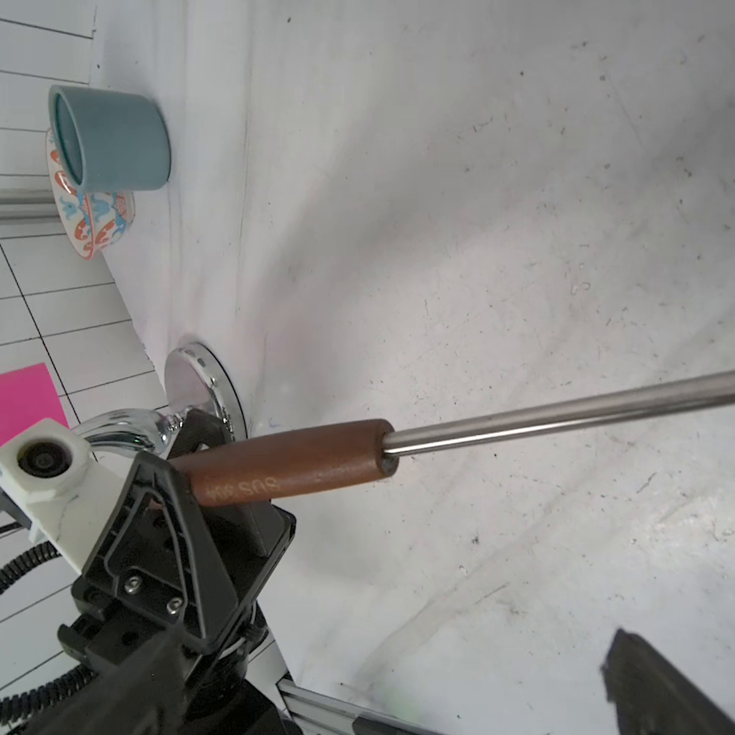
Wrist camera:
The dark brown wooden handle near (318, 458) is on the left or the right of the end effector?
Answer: Left.
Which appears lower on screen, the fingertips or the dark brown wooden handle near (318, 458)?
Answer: The fingertips.
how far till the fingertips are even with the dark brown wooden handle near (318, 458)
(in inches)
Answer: 2.3 in.
